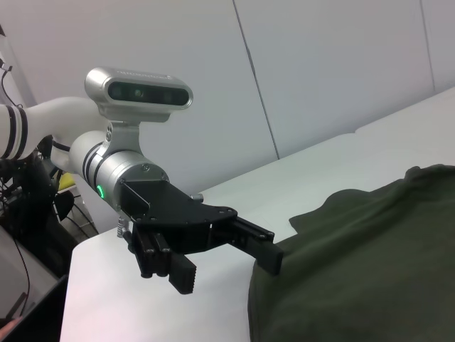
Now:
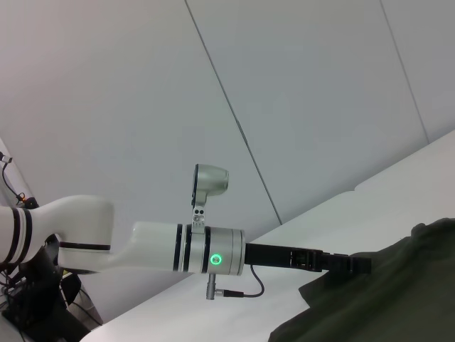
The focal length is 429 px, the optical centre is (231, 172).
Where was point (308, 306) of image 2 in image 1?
[296, 233]
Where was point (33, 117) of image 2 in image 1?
[40, 21]
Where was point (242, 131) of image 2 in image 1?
[250, 61]
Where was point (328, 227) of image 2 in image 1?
[324, 165]
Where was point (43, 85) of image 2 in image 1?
out of view
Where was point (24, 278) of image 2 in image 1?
[20, 188]
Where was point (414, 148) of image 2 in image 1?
[419, 97]
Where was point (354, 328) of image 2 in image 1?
[338, 254]
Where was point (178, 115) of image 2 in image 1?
[187, 36]
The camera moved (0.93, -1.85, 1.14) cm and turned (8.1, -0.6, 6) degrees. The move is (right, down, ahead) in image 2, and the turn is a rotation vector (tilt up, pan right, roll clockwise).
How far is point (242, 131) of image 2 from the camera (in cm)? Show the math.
Match in image 1: (250, 61)
Lens distortion: small
Without the rotation = (250, 61) rotated by (-8.1, 0.6, -6) degrees = (246, 122)
Shift in y = 122 - 131 = -9 px, too small to triangulate
Depth by eye: about 87.1 cm
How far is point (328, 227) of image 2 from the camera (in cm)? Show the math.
Match in image 1: (324, 165)
Lens distortion: small
Without the rotation = (324, 165) rotated by (-8.1, 0.6, -6) degrees = (331, 216)
Shift in y = 216 - 227 = -11 px
Pixels from centre = 216 - 172 = 44 px
Depth = (focal length * move down - pixels from centre * move ahead) / shift = (429 * (-1.85) - 44 * 1.14) / (-11) = (-793.65 - 50.16) / (-11) = -843.81 / (-11) = 76.7 cm
